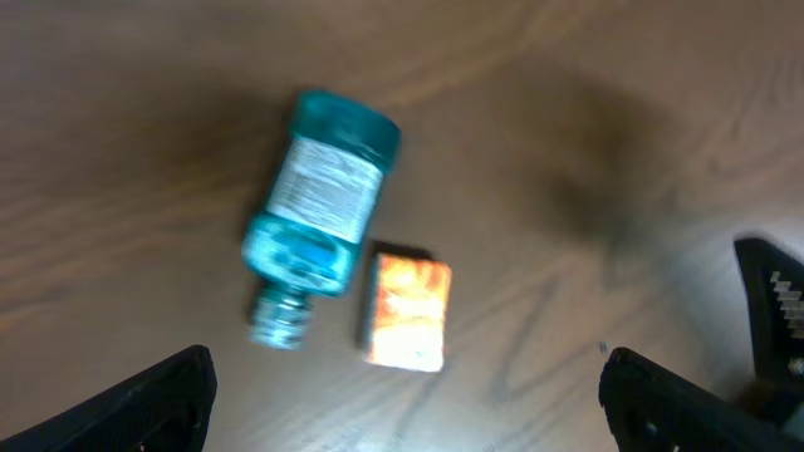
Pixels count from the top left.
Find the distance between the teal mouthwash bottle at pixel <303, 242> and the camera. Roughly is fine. 0.25 metres.
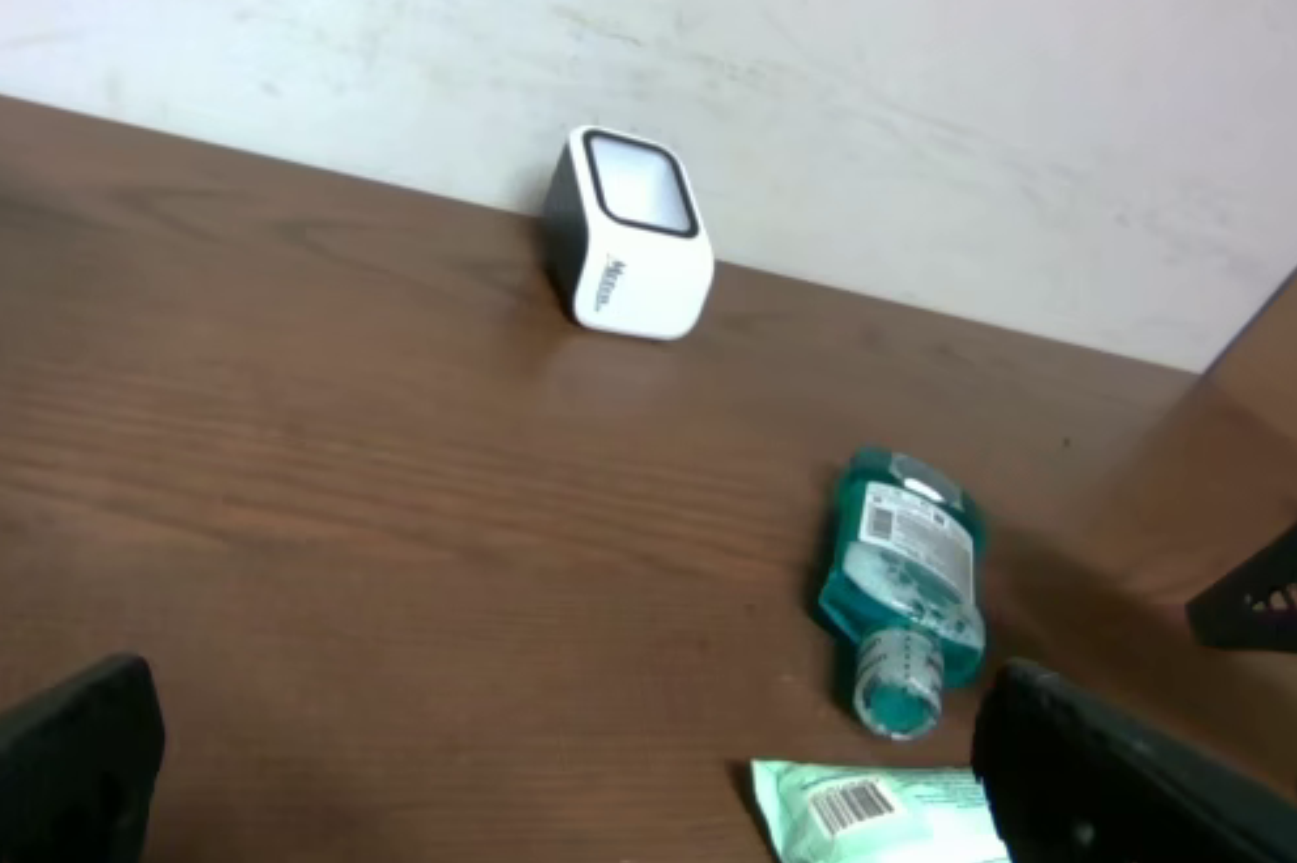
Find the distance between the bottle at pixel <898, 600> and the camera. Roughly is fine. 0.35 metres.
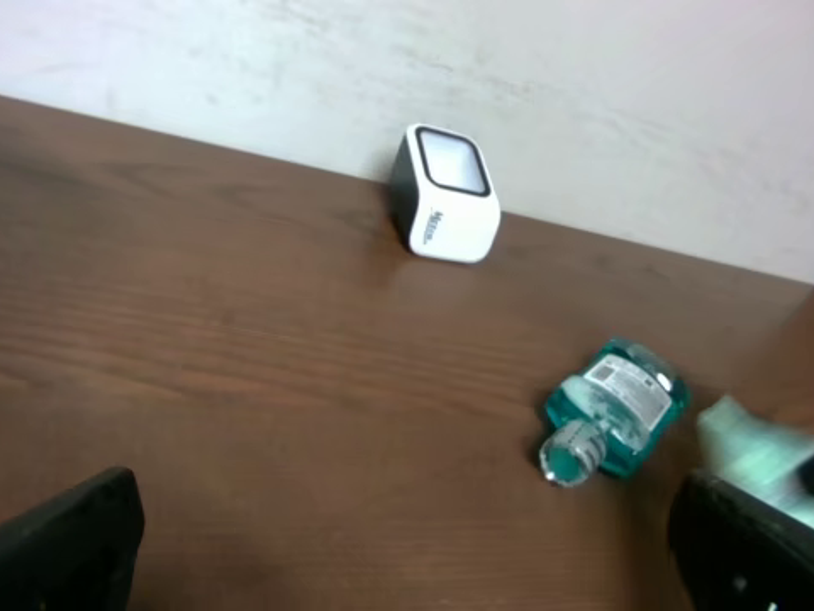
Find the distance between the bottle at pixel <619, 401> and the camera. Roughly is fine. 0.37 metres.
